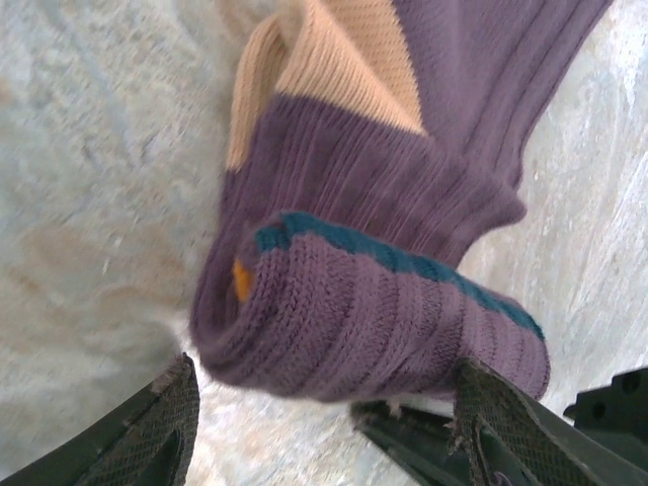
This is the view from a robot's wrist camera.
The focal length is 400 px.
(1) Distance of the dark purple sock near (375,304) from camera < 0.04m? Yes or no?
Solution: no
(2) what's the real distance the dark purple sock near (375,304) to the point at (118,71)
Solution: 0.069m
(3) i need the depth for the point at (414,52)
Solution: 0.103m
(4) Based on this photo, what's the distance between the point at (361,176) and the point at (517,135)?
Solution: 0.085m
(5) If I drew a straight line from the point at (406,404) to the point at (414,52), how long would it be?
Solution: 0.105m
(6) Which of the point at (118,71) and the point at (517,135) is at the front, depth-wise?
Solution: the point at (118,71)
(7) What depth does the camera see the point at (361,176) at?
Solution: 0.103m
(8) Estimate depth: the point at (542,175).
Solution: 0.172m
